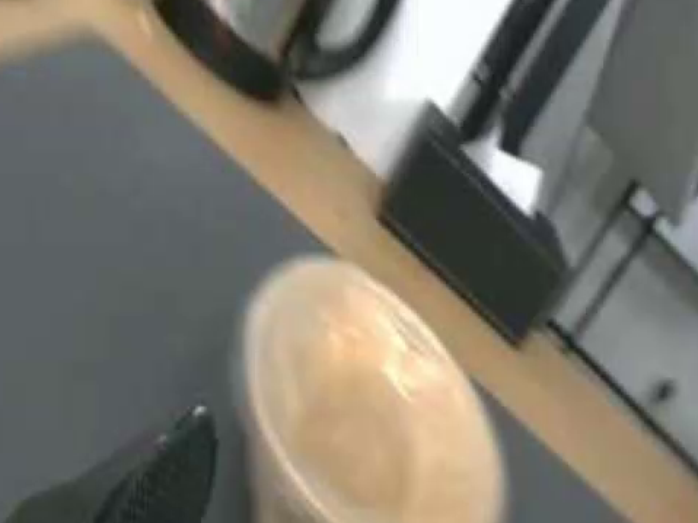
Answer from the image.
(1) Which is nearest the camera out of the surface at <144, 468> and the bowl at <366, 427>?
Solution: The surface at <144, 468>
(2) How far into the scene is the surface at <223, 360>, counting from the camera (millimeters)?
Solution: 420 millimeters
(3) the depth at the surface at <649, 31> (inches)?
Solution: 68.9 inches
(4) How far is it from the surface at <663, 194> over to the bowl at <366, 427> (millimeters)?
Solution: 1485 millimeters
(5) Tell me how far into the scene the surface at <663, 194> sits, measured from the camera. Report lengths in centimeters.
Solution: 166.1 centimeters
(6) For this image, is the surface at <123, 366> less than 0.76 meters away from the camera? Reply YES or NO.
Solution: YES
